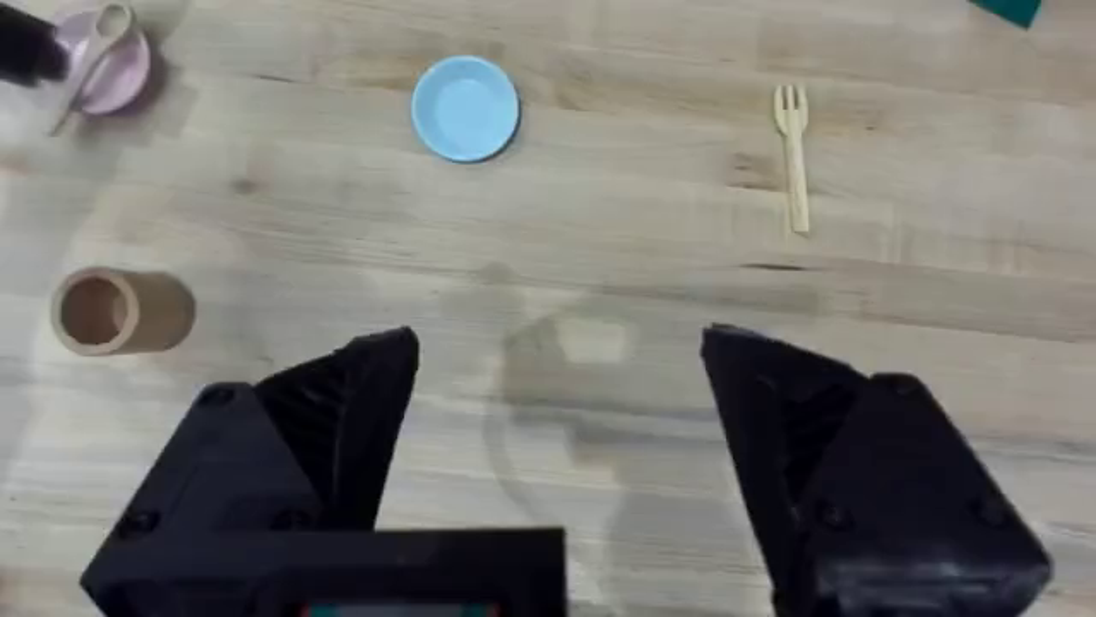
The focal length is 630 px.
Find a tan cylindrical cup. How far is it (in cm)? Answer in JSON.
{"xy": [124, 311], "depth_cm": 44.2}
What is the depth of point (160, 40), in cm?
46.9
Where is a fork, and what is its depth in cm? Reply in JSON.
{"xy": [790, 101], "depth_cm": 48.0}
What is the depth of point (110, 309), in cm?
43.8
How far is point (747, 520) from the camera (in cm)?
47.0
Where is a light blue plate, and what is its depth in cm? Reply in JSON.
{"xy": [466, 110], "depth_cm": 47.0}
